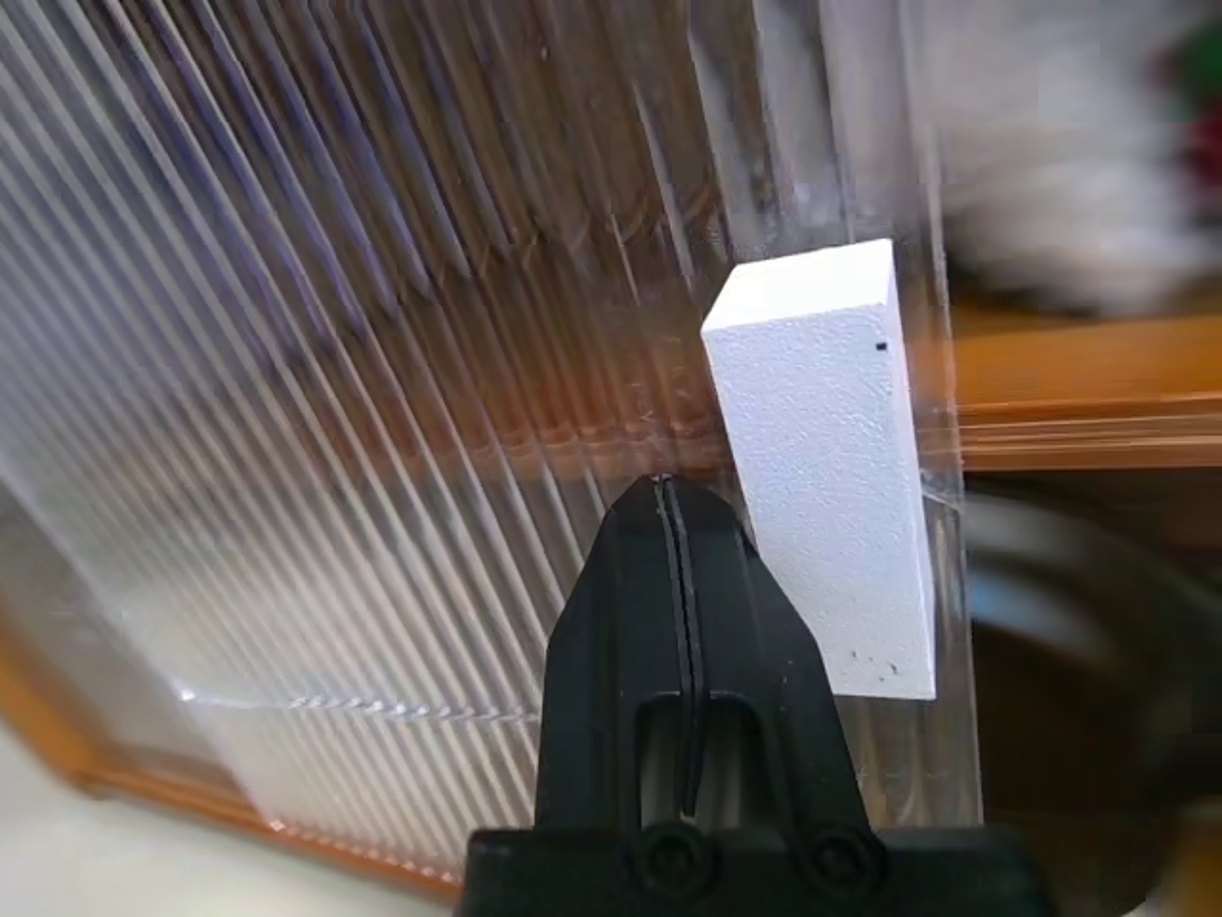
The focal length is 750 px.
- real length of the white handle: 0.055 meters.
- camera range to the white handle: 0.081 meters.
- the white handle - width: 0.019 meters.
